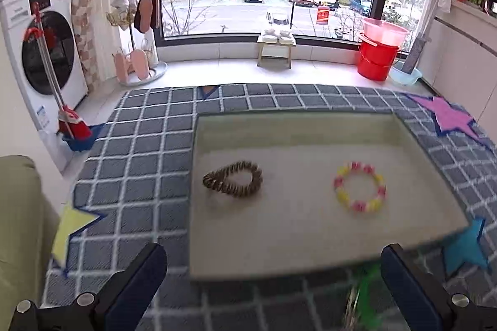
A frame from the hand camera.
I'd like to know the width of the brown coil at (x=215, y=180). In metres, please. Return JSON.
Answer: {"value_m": 0.052}
